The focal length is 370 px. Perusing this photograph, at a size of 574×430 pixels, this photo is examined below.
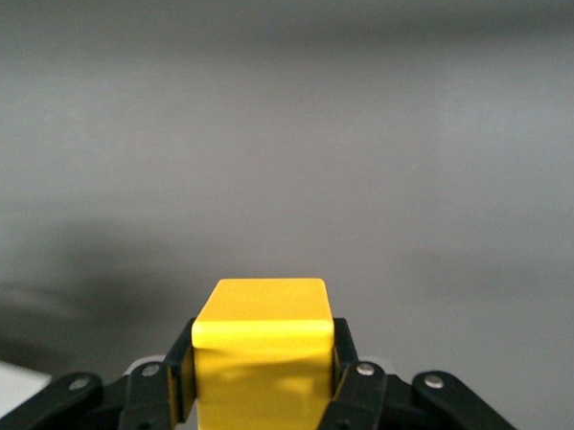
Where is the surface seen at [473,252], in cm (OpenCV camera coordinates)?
(23.3, 4.7, 46.2)

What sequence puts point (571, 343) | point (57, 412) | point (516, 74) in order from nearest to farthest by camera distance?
point (57, 412) → point (516, 74) → point (571, 343)

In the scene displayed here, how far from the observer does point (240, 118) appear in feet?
1.445

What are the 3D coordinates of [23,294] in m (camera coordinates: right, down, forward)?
(-0.348, 0.105, 0.483)

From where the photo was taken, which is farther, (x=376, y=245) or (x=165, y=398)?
(x=376, y=245)

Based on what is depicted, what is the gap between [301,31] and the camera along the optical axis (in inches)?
16.63

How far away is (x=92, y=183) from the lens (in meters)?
0.457

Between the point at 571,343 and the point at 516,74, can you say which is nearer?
the point at 516,74

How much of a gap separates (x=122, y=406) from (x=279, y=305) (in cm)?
5.8

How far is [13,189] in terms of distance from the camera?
46.1cm

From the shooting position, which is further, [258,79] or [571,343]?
[571,343]

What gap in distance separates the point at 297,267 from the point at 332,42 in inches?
10.71

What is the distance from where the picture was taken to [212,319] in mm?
125

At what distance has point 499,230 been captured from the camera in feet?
1.499

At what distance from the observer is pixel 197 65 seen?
0.431m

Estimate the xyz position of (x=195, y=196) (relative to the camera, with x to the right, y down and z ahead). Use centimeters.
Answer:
(-11.4, -2.3, 45.7)

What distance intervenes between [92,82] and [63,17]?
0.259 ft

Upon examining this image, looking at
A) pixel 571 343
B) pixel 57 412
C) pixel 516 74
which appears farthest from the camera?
pixel 571 343

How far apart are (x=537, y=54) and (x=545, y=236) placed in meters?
0.216

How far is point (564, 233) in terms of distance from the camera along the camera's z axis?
1.495 feet

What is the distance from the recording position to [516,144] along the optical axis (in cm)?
43.9

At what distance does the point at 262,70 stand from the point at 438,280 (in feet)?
1.105

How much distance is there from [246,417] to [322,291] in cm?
5.3
